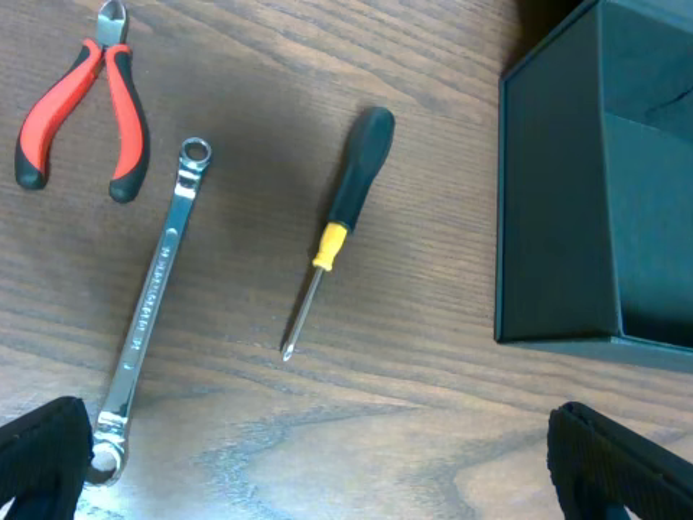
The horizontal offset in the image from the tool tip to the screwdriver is 1.1 in to the right.
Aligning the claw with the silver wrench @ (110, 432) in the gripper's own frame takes 3.6 in to the left and 3.3 in down.
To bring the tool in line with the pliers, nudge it left.
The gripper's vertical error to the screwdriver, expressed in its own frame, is 1.0 in up.
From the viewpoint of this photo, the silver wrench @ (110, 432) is 8.0 in away.
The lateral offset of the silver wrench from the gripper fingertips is 3.6 in to the left.
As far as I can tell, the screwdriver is 10.2 in from the camera.
